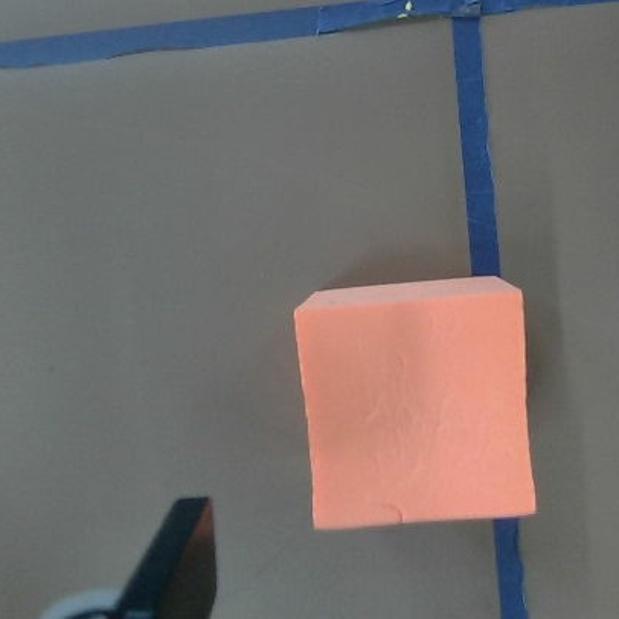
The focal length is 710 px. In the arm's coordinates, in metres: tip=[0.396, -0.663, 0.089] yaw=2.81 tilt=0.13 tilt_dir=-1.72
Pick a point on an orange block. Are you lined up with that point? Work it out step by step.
Orange block: at (413, 403)
Where the gripper would land: (420, 477)
Offset right in the image ~ -0.001 m
Offset up in the image ~ 0.020 m
Image right, in the arm's axes = (cos(yaw), sin(yaw)) = (cos(2.81), sin(2.81)) = (-0.946, 0.326)
Image up, in the arm's axes = (-sin(yaw), cos(yaw)) = (-0.326, -0.946)
Move = offset right * image right + offset up * image up = -0.001 * (-0.946, 0.326) + 0.020 * (-0.326, -0.946) = (-0.006, -0.019) m
Target = tip + move = (0.396, -0.663) + (-0.006, -0.019) = (0.390, -0.682) m
Length of the move = sqrt((-0.006)**2 + (-0.019)**2) = 0.01992 m
Lined up (within 0.02 m)? 0.01992 < 0.02, so yes
